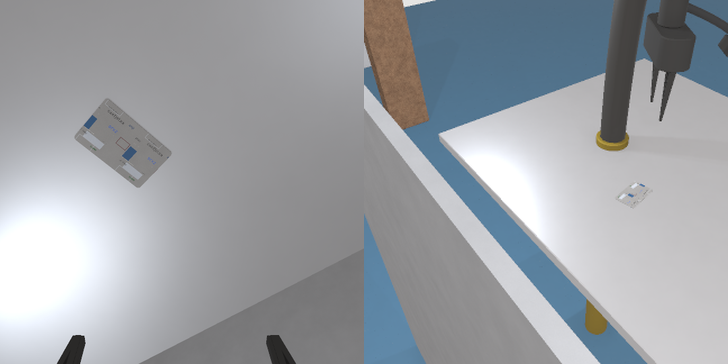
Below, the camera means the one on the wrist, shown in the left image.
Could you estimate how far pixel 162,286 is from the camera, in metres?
0.46m
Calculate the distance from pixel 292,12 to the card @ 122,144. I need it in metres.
0.20m
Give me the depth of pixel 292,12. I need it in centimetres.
34cm
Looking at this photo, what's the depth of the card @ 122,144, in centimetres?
38cm
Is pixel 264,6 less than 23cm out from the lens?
no
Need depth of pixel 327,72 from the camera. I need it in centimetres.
36cm
